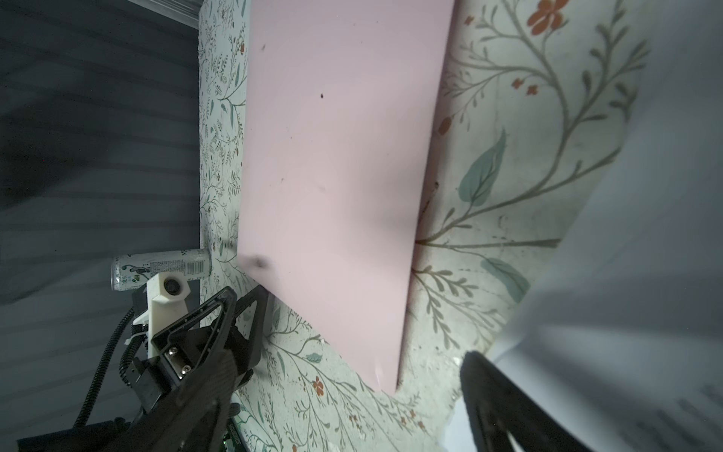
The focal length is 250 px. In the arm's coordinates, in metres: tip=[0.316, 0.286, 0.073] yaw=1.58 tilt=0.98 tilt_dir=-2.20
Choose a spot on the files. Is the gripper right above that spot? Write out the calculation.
Files: pixel (645, 293)
Spot straight below the gripper: (434, 326)
Gap right in the picture ≈ 0.074 m
Gap up in the picture ≈ 0.028 m
Picture right, in the arm's axes = (cos(yaw), sin(yaw)) = (cos(1.58), sin(1.58)) = (-0.009, 1.000)
Picture up, in the arm's axes = (-sin(yaw), cos(yaw)) = (-1.000, -0.009)
Move = gap right * picture right + gap up * picture up = 0.074 * (-0.009, 1.000) + 0.028 * (-1.000, -0.009) = (-0.029, 0.074) m
Goal = tip + move = (0.316, 0.286) + (-0.029, 0.074) = (0.287, 0.360) m
Length of the move = sqrt((-0.029)^2 + 0.074^2) = 0.079 m
Lined up (within 0.02 m)? 0.079 >= 0.02, so no
